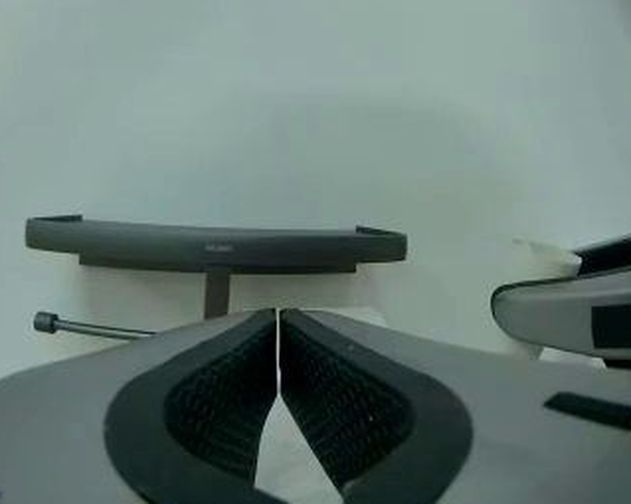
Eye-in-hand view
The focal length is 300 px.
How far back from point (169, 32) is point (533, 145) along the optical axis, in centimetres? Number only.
15.3

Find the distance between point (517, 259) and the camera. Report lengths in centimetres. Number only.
38.9

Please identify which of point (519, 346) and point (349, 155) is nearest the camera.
point (349, 155)

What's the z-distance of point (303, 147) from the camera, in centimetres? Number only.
29.0

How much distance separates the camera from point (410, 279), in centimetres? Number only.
34.1

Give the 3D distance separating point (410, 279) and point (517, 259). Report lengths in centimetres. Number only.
17.8

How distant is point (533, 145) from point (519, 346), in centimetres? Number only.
29.2

